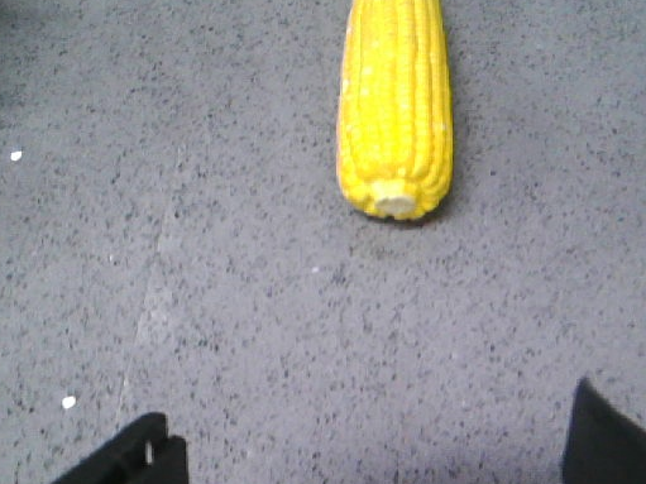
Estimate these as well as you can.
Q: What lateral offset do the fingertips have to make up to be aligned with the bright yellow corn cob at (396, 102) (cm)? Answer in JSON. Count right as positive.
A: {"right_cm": 1.1}
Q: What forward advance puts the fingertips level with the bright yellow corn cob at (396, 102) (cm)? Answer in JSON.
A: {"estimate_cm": 17.9}
